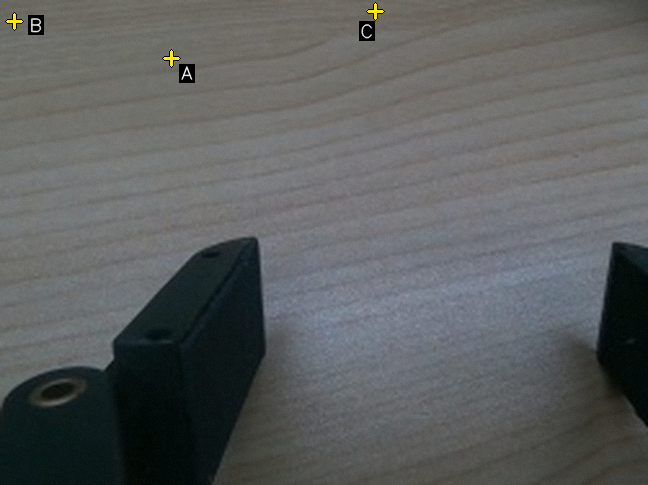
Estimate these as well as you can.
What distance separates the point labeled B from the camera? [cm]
16.4 centimeters
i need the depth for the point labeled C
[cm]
15.7 centimeters
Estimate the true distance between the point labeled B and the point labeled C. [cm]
10.0 centimeters
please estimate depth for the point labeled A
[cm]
15.3 centimeters
